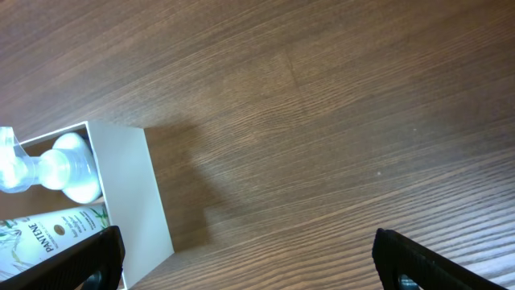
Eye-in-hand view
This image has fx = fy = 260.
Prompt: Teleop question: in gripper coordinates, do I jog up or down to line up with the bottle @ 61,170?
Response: Down.

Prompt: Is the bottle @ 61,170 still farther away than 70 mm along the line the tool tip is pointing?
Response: Yes.

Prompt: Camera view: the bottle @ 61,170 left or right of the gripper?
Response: Left.

